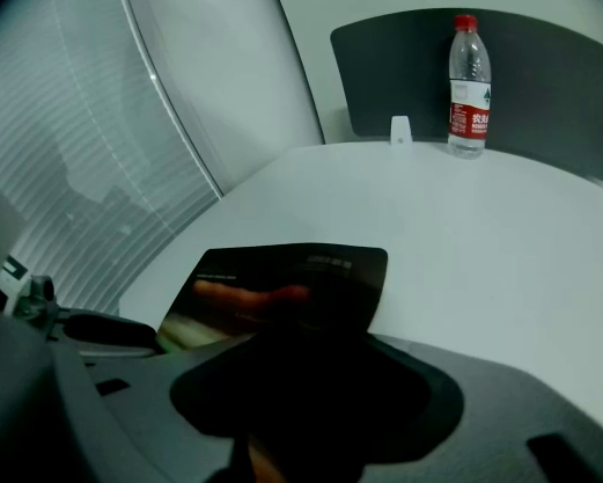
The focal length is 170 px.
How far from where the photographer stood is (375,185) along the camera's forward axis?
0.222 meters

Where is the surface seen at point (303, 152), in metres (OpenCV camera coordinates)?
(0.005, -0.247, 0.454)

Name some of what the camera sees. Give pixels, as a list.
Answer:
- dark grey divider panel (566, 85)
- red cap (467, 23)

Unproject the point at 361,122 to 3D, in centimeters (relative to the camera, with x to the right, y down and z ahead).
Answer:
(12.8, -26.2, 32.7)

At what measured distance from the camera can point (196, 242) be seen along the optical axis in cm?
28.3

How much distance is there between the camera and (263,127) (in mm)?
457

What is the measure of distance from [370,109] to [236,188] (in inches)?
13.93

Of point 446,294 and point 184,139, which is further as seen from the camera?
point 184,139

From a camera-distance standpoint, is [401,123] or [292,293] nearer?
[292,293]

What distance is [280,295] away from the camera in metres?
0.141

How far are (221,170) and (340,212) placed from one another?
350mm

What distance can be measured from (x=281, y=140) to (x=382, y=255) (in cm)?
52.4

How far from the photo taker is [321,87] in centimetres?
45.1

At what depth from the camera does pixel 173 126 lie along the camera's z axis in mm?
308

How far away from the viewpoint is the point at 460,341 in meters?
0.074

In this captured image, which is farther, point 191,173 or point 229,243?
point 191,173

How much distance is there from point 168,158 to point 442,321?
51.8 centimetres

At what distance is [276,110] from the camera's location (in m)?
0.469
